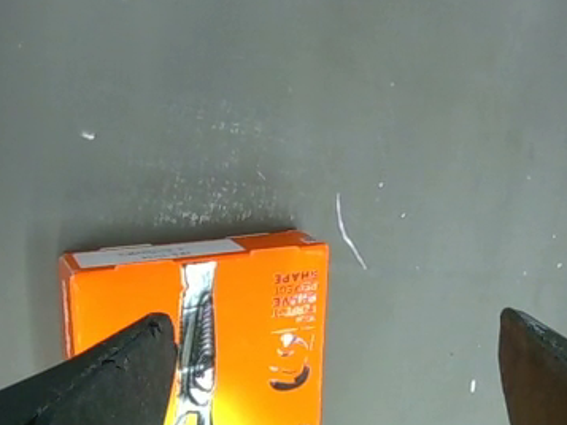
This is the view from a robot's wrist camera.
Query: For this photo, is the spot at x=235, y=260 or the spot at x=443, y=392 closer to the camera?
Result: spot at x=235, y=260
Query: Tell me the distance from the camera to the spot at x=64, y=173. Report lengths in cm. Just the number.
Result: 22.2
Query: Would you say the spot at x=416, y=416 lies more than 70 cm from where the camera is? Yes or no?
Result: No
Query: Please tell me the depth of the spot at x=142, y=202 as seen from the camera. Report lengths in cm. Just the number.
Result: 23.7
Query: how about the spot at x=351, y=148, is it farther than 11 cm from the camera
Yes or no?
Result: Yes
